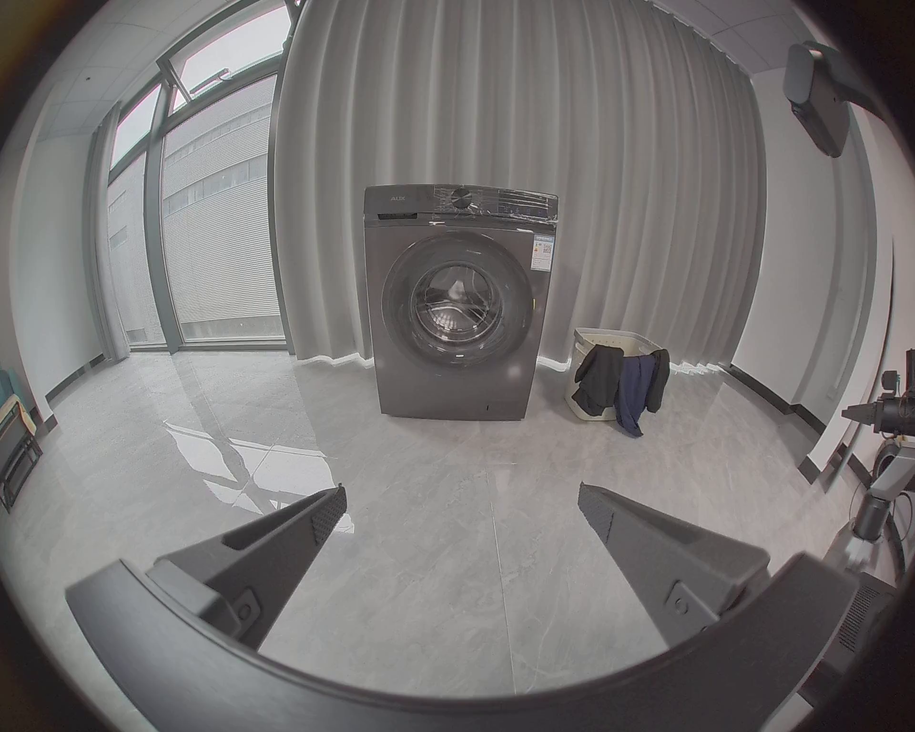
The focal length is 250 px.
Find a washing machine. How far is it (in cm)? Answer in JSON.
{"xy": [459, 260], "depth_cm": 72.6}
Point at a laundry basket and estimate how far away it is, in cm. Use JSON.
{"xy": [634, 344], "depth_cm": 106.8}
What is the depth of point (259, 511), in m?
0.552
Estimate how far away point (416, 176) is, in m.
1.016
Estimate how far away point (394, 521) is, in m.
0.603
